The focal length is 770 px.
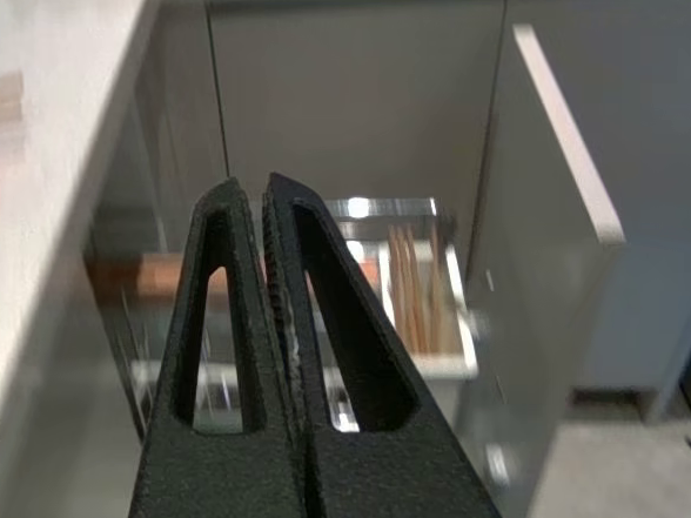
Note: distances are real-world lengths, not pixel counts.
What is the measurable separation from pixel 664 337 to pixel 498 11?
0.608 meters

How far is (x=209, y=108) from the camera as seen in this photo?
35.39 inches

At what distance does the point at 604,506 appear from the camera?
126.4 centimetres

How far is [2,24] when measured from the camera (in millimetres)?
690

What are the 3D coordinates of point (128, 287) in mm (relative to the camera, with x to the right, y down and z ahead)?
(-242, 32, 821)

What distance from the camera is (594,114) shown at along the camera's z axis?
36.40 inches

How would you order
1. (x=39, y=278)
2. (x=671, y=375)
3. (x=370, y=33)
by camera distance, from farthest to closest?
(x=671, y=375)
(x=370, y=33)
(x=39, y=278)

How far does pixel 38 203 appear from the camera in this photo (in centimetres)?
48.6

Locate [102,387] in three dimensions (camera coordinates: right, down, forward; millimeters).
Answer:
(-213, 113, 645)

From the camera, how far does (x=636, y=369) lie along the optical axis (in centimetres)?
126.5

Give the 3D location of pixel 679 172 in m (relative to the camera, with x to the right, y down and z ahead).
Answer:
(0.382, -0.104, 0.990)

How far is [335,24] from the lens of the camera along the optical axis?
0.828 m

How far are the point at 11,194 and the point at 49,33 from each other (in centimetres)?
24.4

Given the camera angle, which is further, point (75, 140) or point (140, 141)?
point (140, 141)

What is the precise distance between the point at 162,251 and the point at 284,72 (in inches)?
10.42

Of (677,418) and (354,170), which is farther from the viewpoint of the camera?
(677,418)

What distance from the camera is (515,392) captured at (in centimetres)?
83.0

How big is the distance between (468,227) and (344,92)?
26.5 centimetres

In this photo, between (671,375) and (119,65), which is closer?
(119,65)

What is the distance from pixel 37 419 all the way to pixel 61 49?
339 mm

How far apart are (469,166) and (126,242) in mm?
429

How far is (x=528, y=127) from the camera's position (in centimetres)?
74.4

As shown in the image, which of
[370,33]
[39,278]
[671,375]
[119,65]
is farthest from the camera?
[671,375]
